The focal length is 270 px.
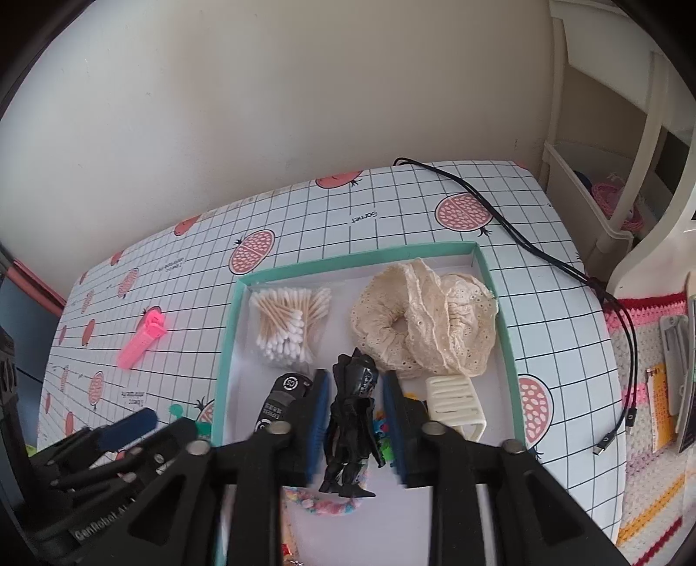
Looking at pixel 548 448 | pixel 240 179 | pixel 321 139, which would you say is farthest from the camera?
pixel 240 179

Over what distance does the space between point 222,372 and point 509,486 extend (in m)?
0.220

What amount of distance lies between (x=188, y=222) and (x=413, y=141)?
42.1 centimetres

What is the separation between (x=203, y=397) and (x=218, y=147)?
0.376 m

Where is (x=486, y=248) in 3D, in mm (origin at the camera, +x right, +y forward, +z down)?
(131, 223, -52)

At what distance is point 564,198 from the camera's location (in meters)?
0.258

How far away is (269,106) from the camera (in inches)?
11.54

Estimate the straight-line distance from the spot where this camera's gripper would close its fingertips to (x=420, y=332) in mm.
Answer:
51

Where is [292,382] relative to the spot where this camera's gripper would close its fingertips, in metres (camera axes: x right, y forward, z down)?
(-0.043, 0.061, 0.023)

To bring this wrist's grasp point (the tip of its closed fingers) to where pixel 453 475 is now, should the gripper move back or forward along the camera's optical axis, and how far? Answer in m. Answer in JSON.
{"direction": "back", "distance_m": 0.078}

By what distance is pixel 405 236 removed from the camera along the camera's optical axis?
25.6 centimetres

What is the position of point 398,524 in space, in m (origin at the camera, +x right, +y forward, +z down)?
(0.035, 0.132, 0.152)

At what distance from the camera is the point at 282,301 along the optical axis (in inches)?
8.63

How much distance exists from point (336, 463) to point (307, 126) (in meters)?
0.404

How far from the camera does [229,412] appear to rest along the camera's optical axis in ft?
0.656

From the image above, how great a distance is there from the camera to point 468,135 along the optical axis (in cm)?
30.1

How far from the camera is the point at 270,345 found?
0.195 m

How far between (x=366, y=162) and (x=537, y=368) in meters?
0.357

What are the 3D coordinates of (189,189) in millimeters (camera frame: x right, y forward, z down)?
(-302, 406, -218)

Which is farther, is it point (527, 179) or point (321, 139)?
point (321, 139)

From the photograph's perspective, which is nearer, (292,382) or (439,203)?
(292,382)

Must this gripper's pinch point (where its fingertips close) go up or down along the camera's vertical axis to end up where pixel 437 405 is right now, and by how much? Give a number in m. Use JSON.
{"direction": "down", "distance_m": 0.020}

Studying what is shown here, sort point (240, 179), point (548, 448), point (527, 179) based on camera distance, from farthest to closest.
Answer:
point (240, 179), point (527, 179), point (548, 448)

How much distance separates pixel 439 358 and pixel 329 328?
102 mm

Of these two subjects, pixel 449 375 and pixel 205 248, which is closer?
pixel 449 375

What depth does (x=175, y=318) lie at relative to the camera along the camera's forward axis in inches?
11.68

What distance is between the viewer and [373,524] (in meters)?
0.137
